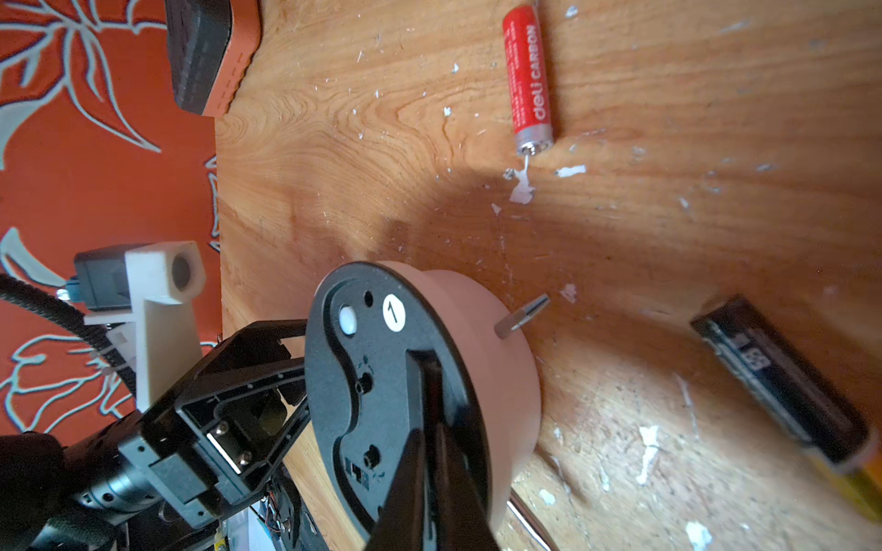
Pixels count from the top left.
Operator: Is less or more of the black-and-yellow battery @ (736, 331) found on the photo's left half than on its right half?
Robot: Less.
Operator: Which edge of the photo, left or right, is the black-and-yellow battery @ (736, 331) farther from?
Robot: Left.
